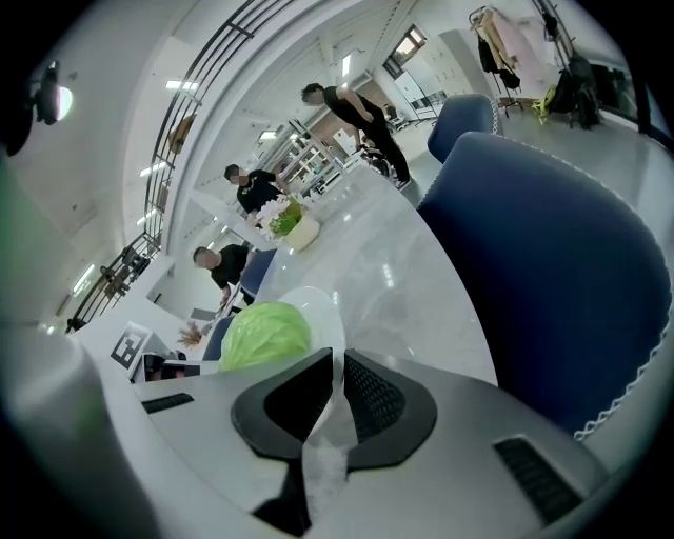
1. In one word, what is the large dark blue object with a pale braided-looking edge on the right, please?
Chair
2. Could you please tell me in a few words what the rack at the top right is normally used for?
Hanging up clothes
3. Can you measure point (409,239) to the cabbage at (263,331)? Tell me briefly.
As the crow flies, point (409,239) to the cabbage at (263,331) is 0.22 meters.
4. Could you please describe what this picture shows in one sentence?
A wide-angle view from a gripper shows a shiny table with a leafy green vegetable, a plate and a pot of flowers on it, with blue chairs alongside and three people in dark clothes in a bright indoor space.
